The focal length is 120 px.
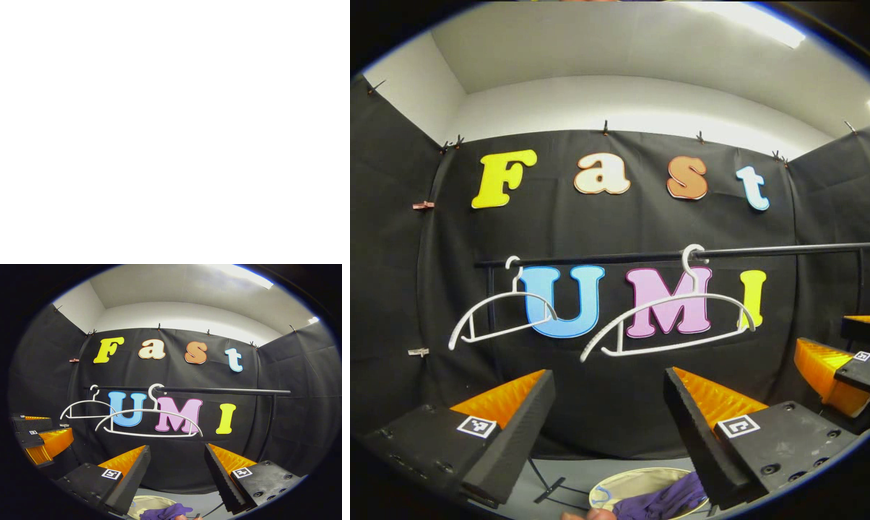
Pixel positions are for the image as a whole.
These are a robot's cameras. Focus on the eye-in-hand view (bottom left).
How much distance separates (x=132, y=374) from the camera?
87.1 cm

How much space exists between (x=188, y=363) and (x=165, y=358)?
0.641ft

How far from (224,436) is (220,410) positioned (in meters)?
0.281

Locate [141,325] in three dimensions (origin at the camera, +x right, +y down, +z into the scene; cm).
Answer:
(-33.2, -83.9, 102.6)

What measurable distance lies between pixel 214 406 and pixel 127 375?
0.759m

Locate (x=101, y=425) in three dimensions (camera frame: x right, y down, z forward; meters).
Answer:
(-0.590, 0.314, 0.793)

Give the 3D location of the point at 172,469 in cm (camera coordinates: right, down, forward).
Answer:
(0.2, 77.0, 78.7)

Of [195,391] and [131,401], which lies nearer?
[195,391]

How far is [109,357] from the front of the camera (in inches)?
34.26

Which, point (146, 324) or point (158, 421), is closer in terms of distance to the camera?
point (158, 421)

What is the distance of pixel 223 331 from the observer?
104.1cm

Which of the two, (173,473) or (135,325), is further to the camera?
(135,325)

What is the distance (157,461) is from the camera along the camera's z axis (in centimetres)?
78.2

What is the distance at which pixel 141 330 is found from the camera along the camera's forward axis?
3.110ft

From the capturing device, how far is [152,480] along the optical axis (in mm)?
756

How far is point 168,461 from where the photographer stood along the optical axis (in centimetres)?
79.2

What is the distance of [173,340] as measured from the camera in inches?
37.47

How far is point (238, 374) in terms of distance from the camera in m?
0.918

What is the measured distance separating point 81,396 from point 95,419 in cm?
27.0

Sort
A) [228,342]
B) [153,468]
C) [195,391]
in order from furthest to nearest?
[228,342], [153,468], [195,391]

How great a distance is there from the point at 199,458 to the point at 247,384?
2.918 feet

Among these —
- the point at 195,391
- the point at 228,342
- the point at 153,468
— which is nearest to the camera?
the point at 195,391
